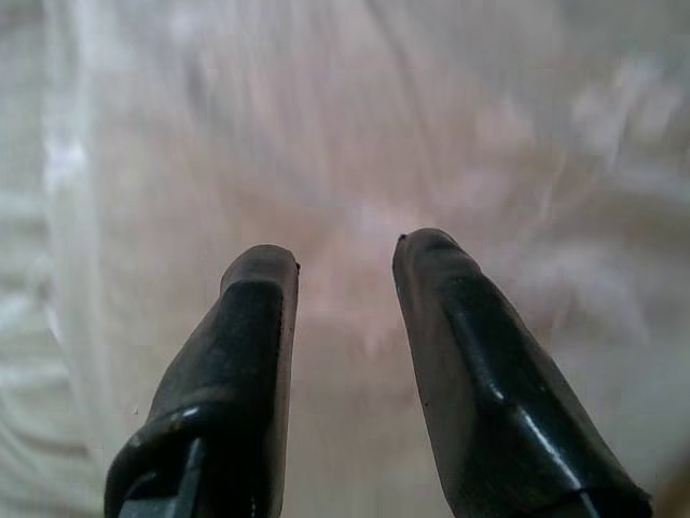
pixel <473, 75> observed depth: 19.3 centimeters
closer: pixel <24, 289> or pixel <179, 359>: pixel <179, 359>
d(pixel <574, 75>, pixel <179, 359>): 19.9 centimeters
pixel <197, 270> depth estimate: 16.7 centimeters
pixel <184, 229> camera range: 17.6 centimeters
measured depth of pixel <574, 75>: 18.8 centimeters
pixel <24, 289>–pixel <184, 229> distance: 7.2 centimeters
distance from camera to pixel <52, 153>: 20.5 centimeters
